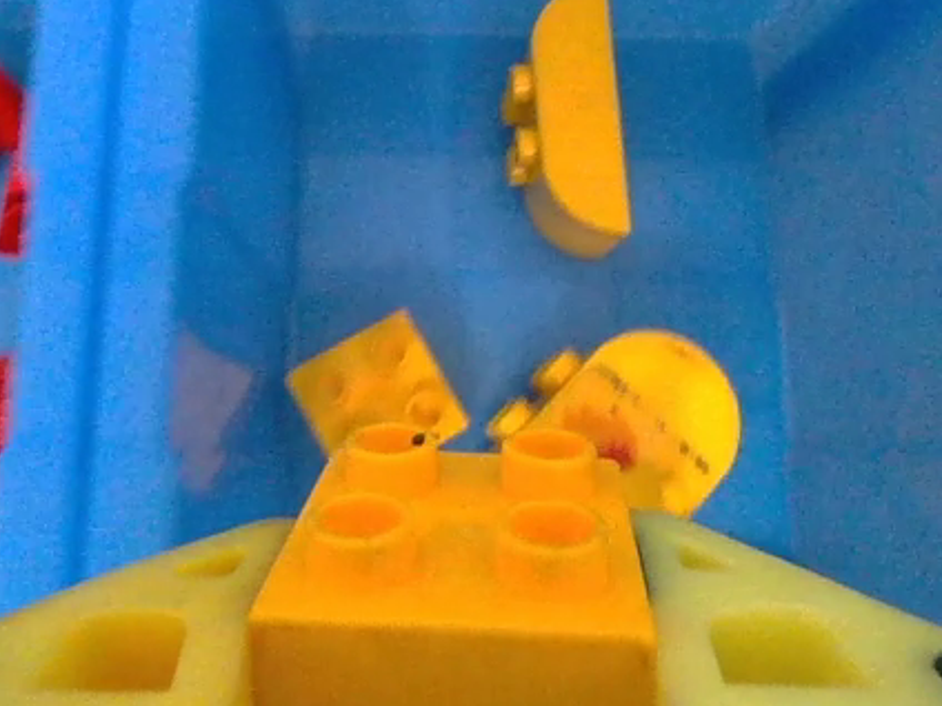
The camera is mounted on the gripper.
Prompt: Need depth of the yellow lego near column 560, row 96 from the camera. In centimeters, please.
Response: 20.5

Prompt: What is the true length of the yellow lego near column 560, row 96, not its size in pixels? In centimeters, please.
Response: 6.2

